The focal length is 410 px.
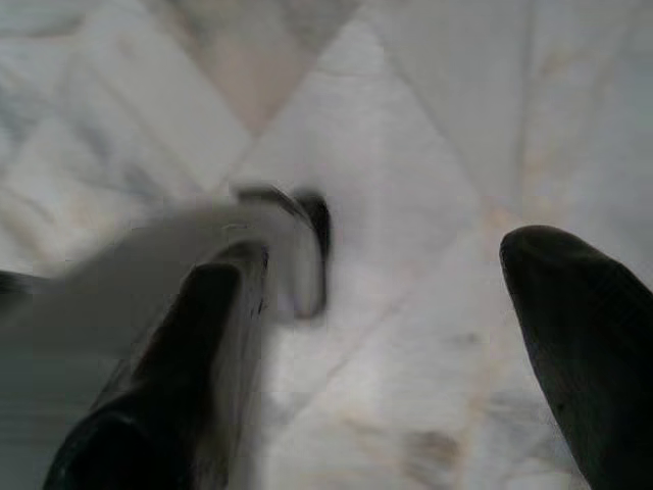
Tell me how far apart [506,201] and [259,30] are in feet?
1.389

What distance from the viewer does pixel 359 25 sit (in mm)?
554

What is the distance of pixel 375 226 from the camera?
0.607 meters

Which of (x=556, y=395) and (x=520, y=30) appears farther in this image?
(x=520, y=30)

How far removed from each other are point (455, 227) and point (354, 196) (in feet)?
0.509

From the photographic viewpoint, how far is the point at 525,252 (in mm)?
88

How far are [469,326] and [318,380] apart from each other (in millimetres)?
253

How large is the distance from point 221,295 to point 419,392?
0.657 meters

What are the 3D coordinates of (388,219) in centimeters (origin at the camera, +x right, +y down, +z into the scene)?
(8.8, -3.1, 60.4)

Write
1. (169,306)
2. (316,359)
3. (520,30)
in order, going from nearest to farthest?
(169,306) < (520,30) < (316,359)

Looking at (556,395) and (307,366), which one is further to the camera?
(307,366)

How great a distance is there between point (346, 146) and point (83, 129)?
1.286ft

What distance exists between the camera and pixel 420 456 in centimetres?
69.0

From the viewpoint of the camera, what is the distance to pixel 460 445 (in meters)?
0.681

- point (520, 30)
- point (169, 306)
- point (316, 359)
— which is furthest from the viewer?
point (316, 359)

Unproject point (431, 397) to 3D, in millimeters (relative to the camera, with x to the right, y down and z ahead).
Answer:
(166, 253, 663)

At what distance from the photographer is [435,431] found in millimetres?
676

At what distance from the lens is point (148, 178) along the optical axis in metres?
0.614

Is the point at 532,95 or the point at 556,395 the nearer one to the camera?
the point at 556,395

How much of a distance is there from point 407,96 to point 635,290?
0.547m

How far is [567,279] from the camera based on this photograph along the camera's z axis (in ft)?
0.242

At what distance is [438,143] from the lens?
1.903ft

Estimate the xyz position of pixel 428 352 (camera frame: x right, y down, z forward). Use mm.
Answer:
(157, 176, 646)
